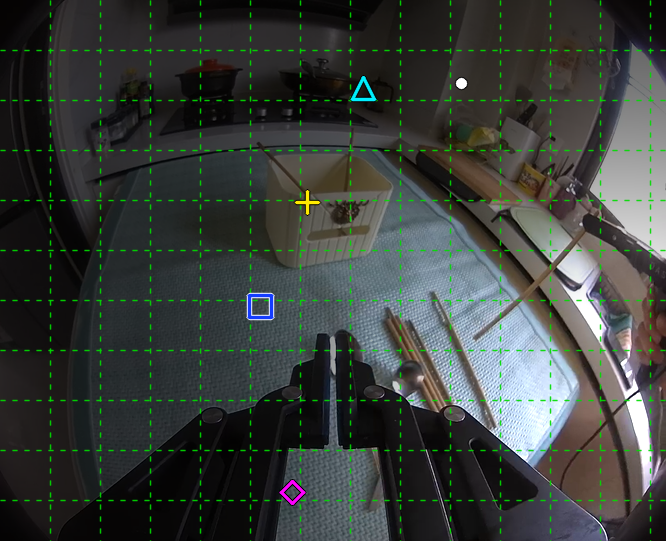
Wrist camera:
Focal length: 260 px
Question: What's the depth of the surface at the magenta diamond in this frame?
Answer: Around 0.181 meters.

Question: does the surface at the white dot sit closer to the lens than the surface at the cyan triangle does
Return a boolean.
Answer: true

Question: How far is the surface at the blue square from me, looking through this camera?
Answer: The camera is 0.326 meters from the surface at the blue square.

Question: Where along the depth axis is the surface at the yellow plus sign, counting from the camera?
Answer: Around 0.296 meters.

